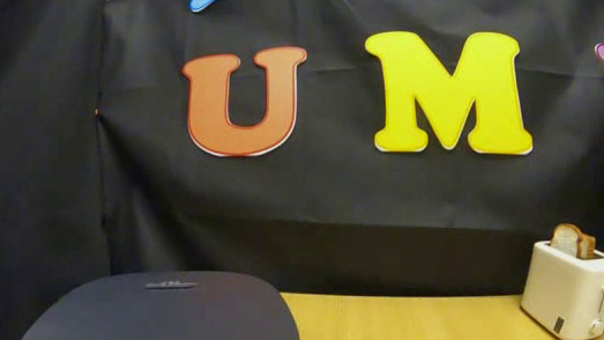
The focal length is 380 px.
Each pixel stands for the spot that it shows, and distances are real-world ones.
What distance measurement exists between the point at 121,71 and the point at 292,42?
1.534 feet

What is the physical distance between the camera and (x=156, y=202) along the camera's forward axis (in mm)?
850

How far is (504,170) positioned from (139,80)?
88.4 cm

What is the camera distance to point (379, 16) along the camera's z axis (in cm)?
73.4

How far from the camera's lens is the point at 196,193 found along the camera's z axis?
808 mm

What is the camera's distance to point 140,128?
2.815ft

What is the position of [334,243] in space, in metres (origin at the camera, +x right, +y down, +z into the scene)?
(0.070, 0.168, 0.746)

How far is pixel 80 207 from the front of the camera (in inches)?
33.47

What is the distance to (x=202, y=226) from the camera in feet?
2.652

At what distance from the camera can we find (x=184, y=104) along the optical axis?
2.810ft

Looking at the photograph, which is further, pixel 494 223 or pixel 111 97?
pixel 111 97

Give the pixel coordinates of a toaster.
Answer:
(571, 289)

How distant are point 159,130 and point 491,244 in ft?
2.634

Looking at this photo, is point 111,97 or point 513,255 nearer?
point 513,255

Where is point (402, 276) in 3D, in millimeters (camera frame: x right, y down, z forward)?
(220, 243, 729)

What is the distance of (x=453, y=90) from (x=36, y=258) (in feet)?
3.494

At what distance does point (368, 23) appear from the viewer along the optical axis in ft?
2.434
